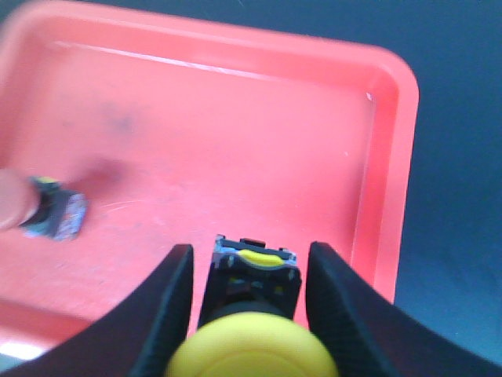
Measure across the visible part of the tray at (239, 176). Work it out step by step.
Actual size ~ 26.9 cm
Endpoints: (52, 176), (407, 176)
Size in the image = 407 - 52 = 355 px
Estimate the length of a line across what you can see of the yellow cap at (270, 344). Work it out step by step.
Actual size ~ 2.8 cm
Endpoints: (182, 344), (321, 344)
Size in the image = 321 - 182 = 139 px
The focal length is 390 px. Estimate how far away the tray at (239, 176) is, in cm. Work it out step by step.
Depth = focal length * actual size / size in the image = 390 * 26.9 / 355 = 29.6 cm
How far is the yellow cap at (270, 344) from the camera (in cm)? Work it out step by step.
Depth = focal length * actual size / size in the image = 390 * 2.8 / 139 = 7.9 cm
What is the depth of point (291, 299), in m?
0.107
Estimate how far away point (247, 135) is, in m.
0.313
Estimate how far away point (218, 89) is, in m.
0.324
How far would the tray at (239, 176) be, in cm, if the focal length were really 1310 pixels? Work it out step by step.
Depth = focal length * actual size / size in the image = 1310 * 26.9 / 355 = 99.3 cm
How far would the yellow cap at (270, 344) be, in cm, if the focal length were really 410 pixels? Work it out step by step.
Depth = focal length * actual size / size in the image = 410 * 2.8 / 139 = 8.3 cm
